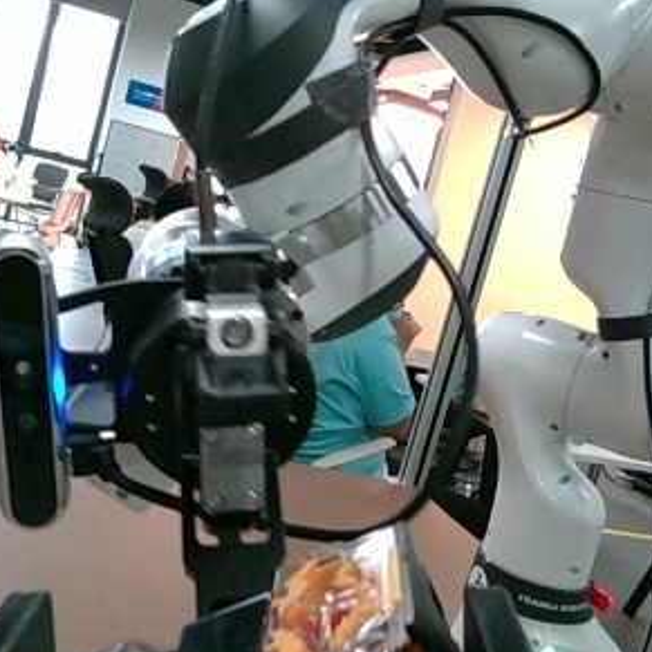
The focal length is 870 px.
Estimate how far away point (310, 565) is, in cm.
15.5
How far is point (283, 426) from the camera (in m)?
0.334
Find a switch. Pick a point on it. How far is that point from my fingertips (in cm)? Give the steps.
Where the fingertips would meet: at (259, 622), depth ≈ 16.4 cm
Switch: at (341, 644), depth ≈ 13.0 cm
Forward = object depth - fingertip depth = 13.0 - 16.4 = -3.4 cm
Right of the fingertips ≈ 1.4 cm
Down from the fingertips ≈ -1.0 cm
Total distance = √(forward² + right² + down²) = √((-3.4)² + 1.4² + (-1.0)²) = 3.8 cm
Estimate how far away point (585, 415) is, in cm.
78.0
